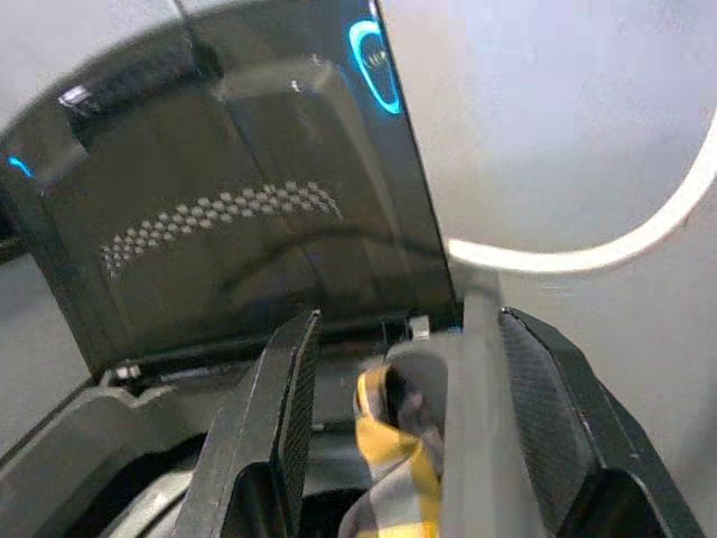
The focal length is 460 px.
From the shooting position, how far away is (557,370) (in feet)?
0.270

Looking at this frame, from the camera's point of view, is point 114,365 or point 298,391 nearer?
point 298,391

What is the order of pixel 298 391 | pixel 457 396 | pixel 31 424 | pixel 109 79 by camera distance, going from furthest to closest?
pixel 31 424 → pixel 109 79 → pixel 457 396 → pixel 298 391

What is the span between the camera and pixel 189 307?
46.3 centimetres

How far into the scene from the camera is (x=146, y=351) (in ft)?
1.644

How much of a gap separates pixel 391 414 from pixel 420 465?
4.4 cm

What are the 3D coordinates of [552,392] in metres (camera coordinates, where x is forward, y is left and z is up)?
(0.081, -0.035, -0.023)

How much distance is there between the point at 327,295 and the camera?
41.5 cm

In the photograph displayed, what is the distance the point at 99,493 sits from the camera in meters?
0.481

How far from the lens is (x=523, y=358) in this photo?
0.312ft

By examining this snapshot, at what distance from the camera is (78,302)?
497mm

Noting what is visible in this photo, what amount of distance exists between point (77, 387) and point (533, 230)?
1.816 ft

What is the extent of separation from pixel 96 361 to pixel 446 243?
422 mm

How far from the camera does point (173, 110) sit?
386 millimetres

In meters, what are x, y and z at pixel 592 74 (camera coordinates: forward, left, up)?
(0.420, -0.216, 0.176)

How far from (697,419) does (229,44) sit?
0.622 metres

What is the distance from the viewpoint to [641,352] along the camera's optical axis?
19.71 inches

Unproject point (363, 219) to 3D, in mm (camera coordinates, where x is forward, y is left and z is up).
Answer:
(379, -3, 37)

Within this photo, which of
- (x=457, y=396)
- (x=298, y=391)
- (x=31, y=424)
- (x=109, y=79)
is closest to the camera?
(x=298, y=391)

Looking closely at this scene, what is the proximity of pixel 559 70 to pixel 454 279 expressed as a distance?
0.221 meters

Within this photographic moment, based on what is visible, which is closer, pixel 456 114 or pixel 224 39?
pixel 224 39

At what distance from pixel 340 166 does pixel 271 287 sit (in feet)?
0.451

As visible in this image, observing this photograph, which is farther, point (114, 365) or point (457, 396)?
point (114, 365)
